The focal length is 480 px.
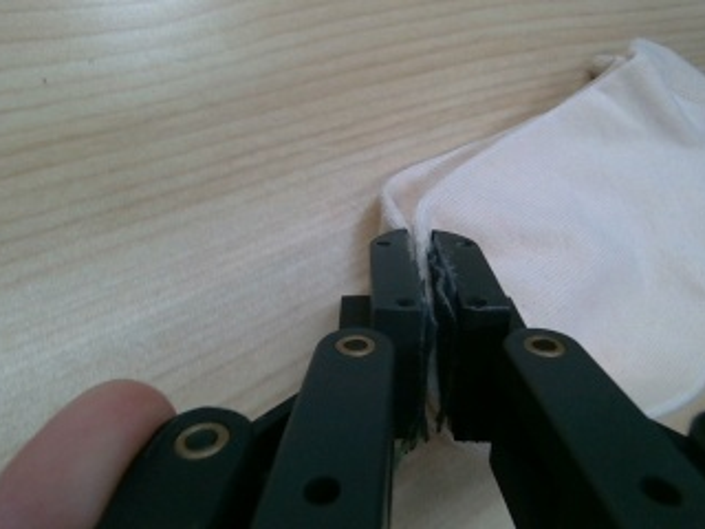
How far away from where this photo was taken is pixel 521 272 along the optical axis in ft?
0.35

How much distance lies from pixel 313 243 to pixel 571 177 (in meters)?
0.08

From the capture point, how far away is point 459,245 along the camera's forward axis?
0.10 meters

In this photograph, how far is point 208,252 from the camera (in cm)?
10.9

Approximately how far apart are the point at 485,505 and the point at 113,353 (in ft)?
0.28

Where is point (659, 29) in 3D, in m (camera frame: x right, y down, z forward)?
(0.136, -0.104, 0.204)

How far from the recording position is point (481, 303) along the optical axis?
0.260 feet

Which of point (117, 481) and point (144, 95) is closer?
point (117, 481)

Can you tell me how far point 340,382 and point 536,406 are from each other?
26 millimetres

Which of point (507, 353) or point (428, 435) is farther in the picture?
point (428, 435)

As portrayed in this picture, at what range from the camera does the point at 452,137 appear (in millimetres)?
143

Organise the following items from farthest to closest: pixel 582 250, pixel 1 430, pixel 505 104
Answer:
pixel 505 104, pixel 582 250, pixel 1 430

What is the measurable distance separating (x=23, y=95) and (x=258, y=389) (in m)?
0.09

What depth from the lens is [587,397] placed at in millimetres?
60

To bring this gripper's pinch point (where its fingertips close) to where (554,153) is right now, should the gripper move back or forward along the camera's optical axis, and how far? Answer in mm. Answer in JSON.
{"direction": "forward", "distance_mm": 27}

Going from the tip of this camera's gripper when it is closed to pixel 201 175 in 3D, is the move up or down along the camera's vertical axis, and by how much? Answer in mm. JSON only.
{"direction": "up", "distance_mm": 23}

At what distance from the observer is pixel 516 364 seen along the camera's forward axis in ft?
0.22

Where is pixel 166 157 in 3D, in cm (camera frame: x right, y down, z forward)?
(-4.4, -2.5, 11.6)

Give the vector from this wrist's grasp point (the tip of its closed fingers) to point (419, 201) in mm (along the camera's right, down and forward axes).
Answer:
(1, -17, 3)

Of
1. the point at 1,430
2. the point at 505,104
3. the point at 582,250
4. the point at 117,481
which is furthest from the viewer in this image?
the point at 505,104

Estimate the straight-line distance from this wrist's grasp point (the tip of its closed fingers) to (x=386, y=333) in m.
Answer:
0.03

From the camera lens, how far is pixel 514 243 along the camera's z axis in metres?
0.11

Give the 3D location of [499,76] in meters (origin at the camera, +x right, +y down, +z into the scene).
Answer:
(0.050, -0.064, 0.161)

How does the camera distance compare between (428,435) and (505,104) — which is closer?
(428,435)

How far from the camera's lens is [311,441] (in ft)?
0.18

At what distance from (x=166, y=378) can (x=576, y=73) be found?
171 millimetres

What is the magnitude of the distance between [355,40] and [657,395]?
12.8 cm
